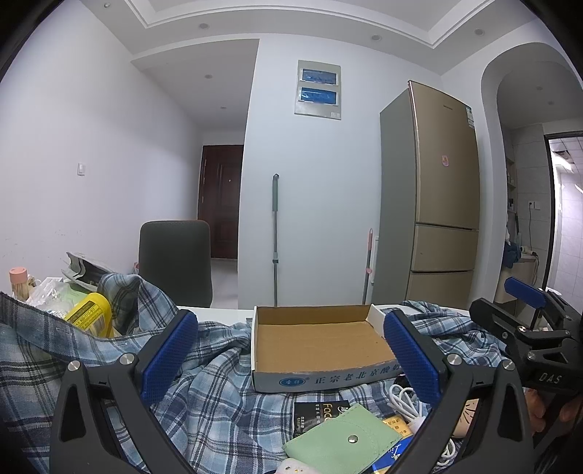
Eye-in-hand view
Q1. I'm checking: the green pouch at pixel (342,434) further than 0.3 metres from the camera?
A1. no

Q2. What depth does the camera see the empty cardboard box at pixel (317,338) at?
A2. 0.38 metres

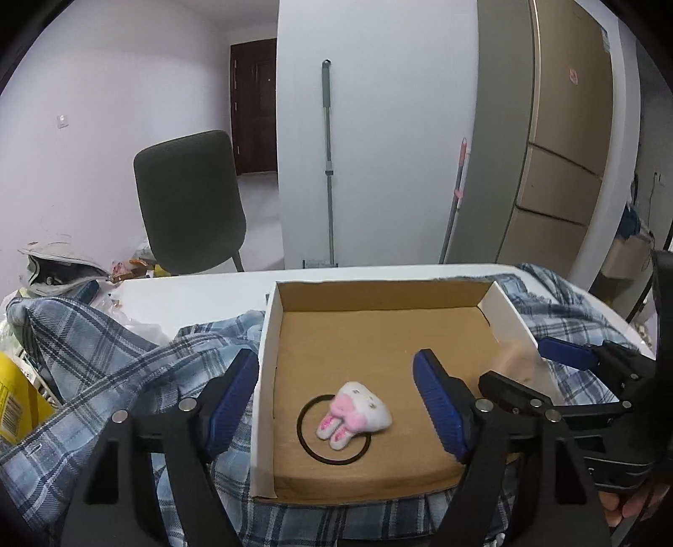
Q3. I'm checking: the plush bunny at pixel (358,415) further than 0.08 metres from the camera?
A3. yes

Q4. What depth does the camera see point (376,330) at?
A4. 0.25 metres

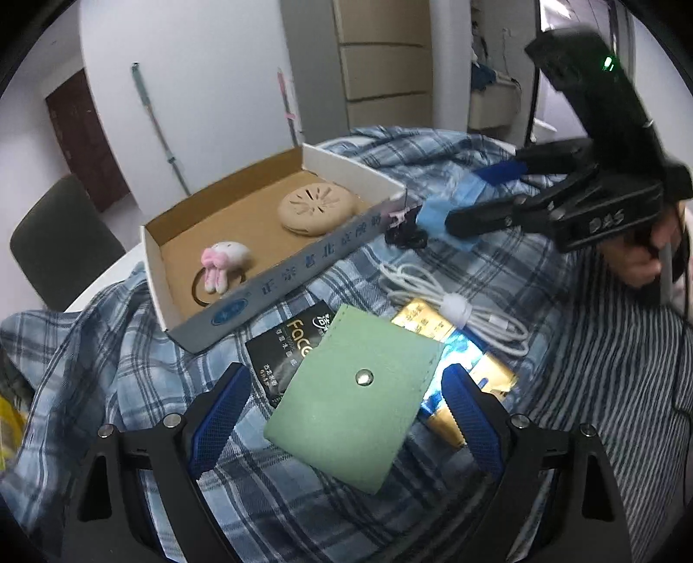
Q5. I'm checking: point (261,95) further than 0.6 metres from the camera?
A5. yes

Q6. What depth does the camera see the gold packet at pixel (494,373) at?
A6. 0.14 metres

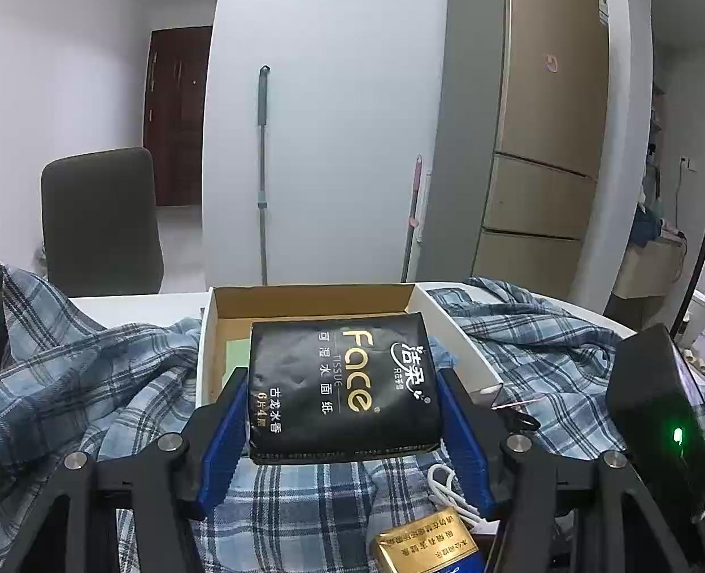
Q7. I'm checking: point (433,225) further than 3.5 metres from the camera?
A7. no

Q8. What depth does the camera see the dark chair at pixel (102,225) at?
A8. 0.79 metres

